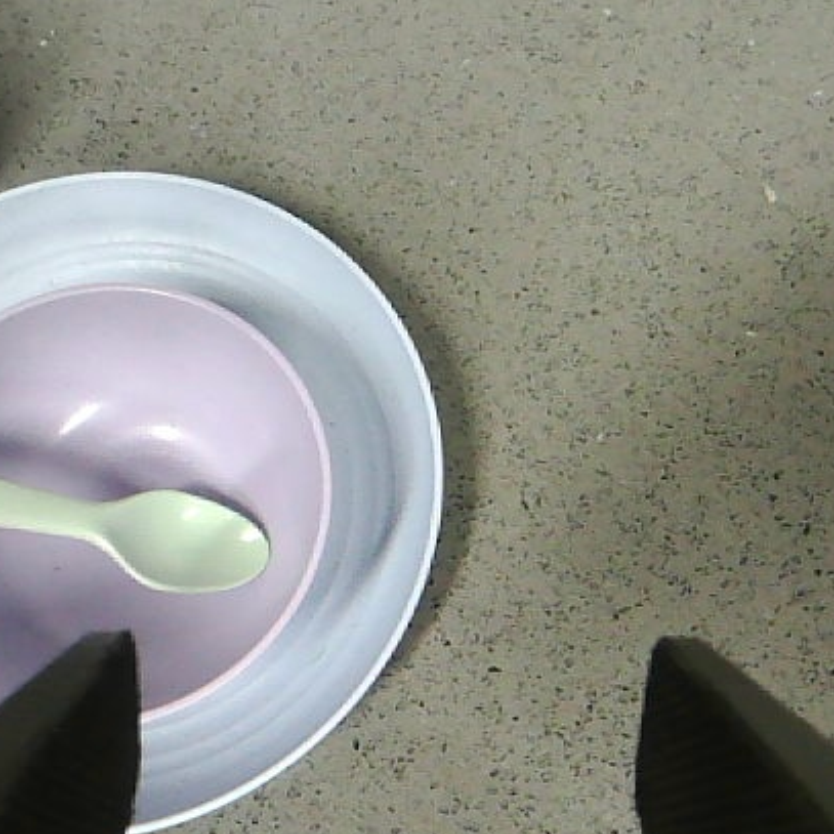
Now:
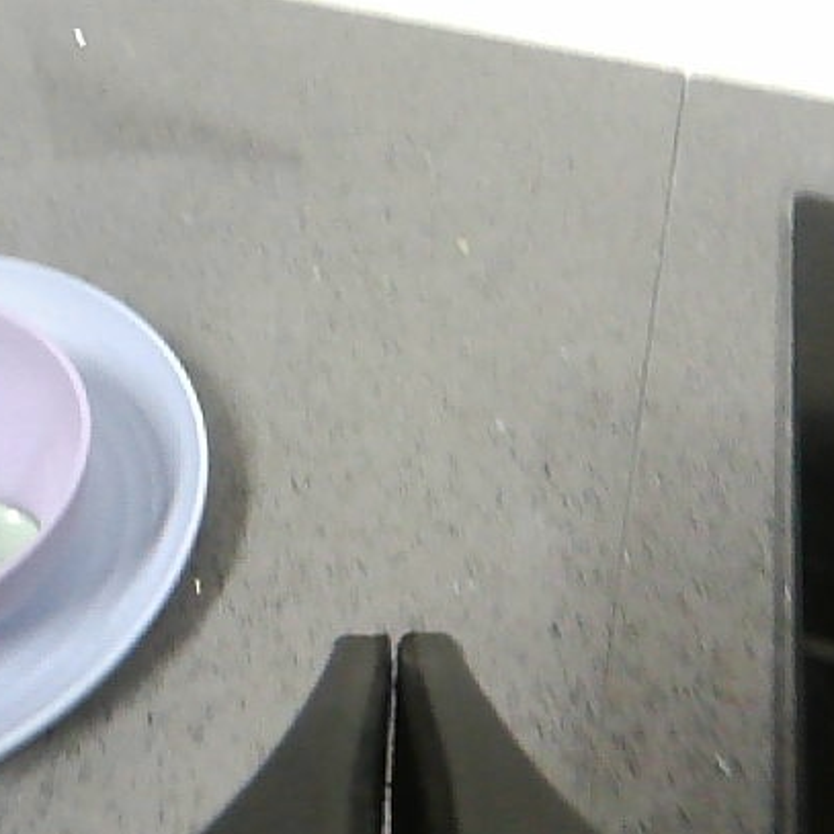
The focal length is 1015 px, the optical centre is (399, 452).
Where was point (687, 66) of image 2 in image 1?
out of view
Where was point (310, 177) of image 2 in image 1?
[603, 54]
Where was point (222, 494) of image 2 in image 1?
[456, 515]
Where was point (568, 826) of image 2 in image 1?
on the gripper
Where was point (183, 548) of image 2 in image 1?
[415, 609]
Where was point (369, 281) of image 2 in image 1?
[653, 234]
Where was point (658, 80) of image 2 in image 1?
out of view
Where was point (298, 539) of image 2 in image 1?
[530, 586]
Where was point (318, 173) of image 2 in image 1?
[614, 48]
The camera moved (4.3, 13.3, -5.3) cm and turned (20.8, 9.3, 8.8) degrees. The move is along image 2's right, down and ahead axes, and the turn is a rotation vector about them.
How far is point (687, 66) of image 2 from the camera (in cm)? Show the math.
Same point in image 1: out of view, so can't triangulate
Depth by eye ≈ 60.8 cm
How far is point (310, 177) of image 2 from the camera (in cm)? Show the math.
Same point in image 1: (603, 54)
Lens distortion: small
With the camera's turn undone = (603, 54) rotated by (-20.8, -9.3, -8.8) degrees = (396, 432)
Shift in y = 432 - 177 = 255 px
Pixels from centre = 432 - 452 = -20 px
Depth = (focal length × move down - pixels from centre × move ahead) / shift = (1015 × 13.3 - (-20) × (-5.3)) / 255 = (13499.5 - 106) / 255 = 13393.5 / 255 = 52.5 cm
